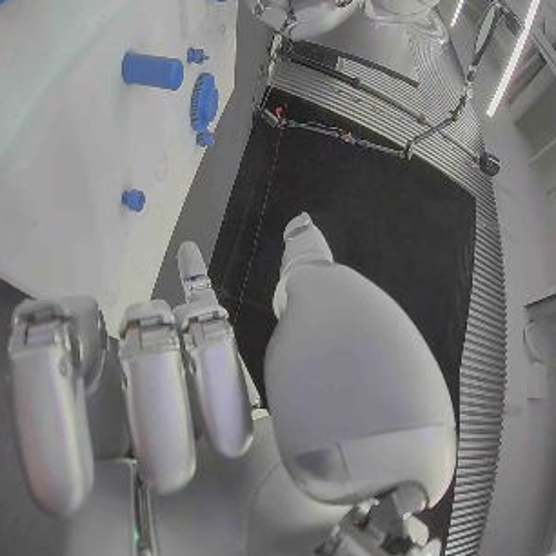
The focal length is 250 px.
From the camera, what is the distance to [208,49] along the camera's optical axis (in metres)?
0.243

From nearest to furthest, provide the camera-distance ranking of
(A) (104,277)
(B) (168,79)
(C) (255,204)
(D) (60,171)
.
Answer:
(D) (60,171), (B) (168,79), (A) (104,277), (C) (255,204)

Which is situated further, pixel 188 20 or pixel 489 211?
pixel 489 211

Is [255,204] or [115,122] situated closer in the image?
[115,122]

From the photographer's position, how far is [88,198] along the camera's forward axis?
0.117 metres

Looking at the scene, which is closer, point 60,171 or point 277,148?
point 60,171

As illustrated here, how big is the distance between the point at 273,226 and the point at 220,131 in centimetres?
58.4

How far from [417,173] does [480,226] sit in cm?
59.3

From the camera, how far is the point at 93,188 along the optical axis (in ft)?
0.393

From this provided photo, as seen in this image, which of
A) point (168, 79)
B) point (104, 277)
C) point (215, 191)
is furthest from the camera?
point (215, 191)

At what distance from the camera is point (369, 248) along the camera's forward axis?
1.018m

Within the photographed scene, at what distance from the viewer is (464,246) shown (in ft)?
3.594

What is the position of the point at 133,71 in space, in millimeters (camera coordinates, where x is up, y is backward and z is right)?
(101, -113, -88)

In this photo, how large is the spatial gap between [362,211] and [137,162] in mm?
1013

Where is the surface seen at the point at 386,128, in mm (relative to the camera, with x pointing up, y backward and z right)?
(603, -1078, 547)

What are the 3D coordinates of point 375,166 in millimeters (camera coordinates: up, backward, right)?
(430, -1083, 471)

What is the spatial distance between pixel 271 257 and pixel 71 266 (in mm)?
860

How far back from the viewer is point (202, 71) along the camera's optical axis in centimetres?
25.2

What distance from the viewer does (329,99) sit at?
1048 millimetres

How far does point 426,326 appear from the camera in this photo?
996 millimetres

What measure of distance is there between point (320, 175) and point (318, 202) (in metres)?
0.110

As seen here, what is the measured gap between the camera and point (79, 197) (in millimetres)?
108

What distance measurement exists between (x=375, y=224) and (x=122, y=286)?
3.398 feet
